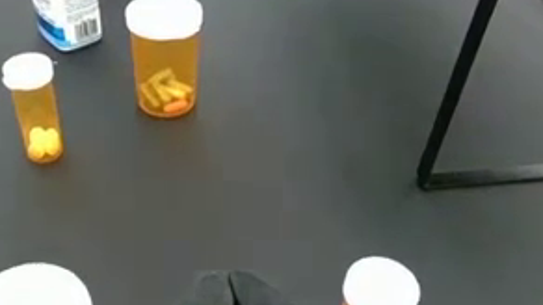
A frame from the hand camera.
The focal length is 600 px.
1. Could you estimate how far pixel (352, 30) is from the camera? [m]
0.490 metres from the camera.
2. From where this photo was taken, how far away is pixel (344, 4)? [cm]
Approximately 52.1 centimetres.
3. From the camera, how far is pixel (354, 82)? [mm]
About 440 millimetres from the camera.
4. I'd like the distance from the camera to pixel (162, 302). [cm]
Approximately 28.7 centimetres.
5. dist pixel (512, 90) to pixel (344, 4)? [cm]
Looks like 15.0 centimetres.
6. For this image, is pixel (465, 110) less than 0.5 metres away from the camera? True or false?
True.
